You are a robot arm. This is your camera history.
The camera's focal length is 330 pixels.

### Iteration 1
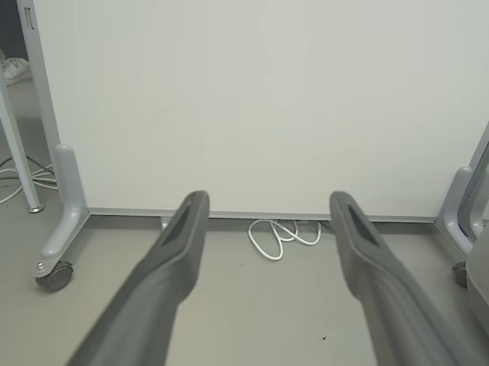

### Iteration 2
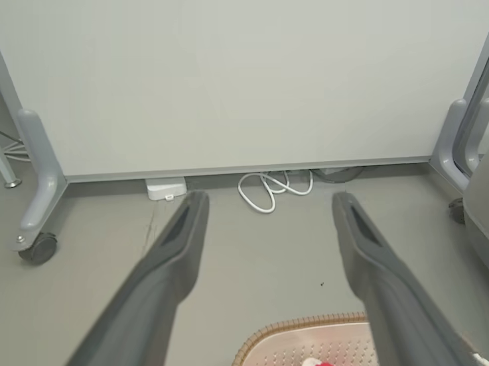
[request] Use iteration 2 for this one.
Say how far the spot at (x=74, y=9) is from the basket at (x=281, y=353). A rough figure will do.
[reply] 632 millimetres.
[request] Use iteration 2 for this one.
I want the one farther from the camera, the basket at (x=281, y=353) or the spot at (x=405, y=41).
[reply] The spot at (x=405, y=41).
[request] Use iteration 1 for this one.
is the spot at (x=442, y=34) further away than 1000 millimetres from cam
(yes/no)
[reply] No.
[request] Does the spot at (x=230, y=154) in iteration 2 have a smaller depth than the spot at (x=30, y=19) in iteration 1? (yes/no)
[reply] No.
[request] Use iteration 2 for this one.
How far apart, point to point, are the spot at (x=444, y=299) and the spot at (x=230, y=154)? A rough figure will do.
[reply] 533 millimetres.
